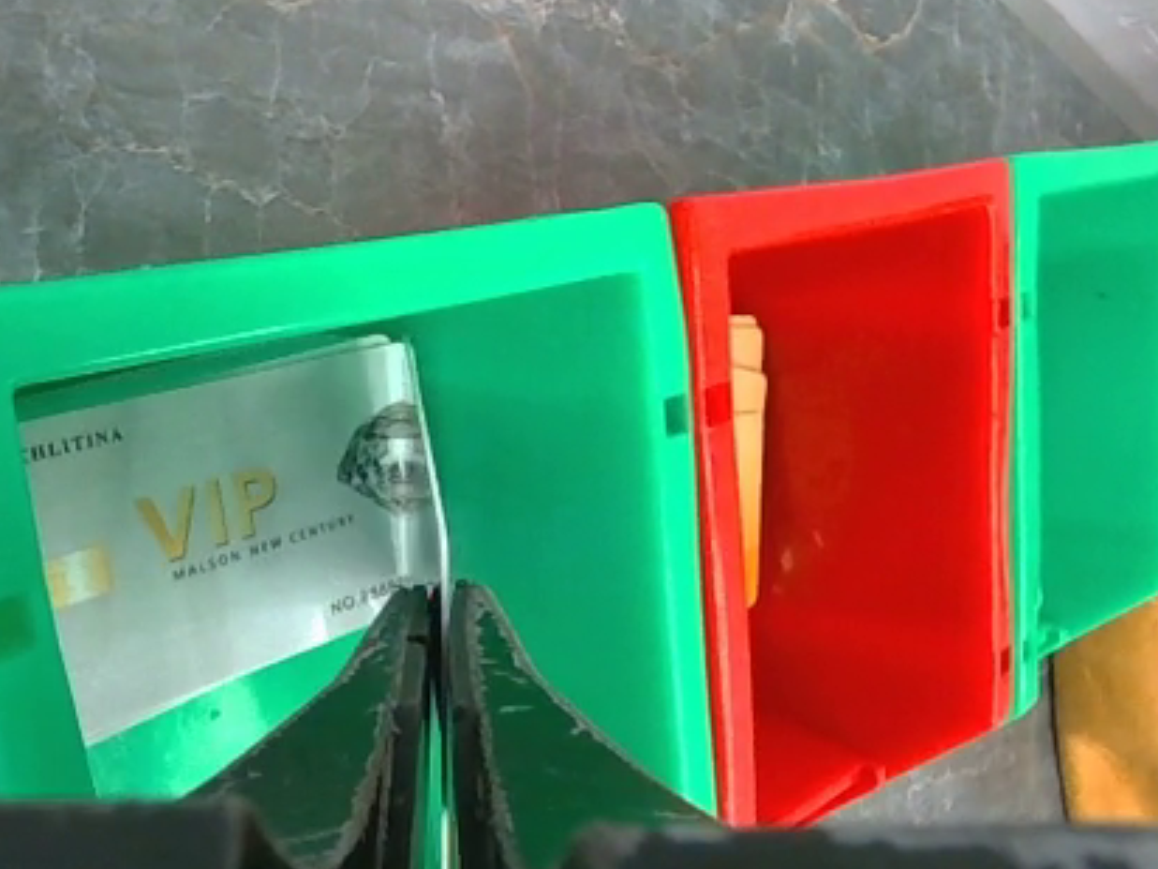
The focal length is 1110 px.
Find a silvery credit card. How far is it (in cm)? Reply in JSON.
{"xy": [231, 521], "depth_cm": 19.9}
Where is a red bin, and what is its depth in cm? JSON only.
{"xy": [864, 667], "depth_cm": 30.3}
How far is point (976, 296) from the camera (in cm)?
25.7
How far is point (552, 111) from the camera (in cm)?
26.7
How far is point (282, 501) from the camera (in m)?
0.205
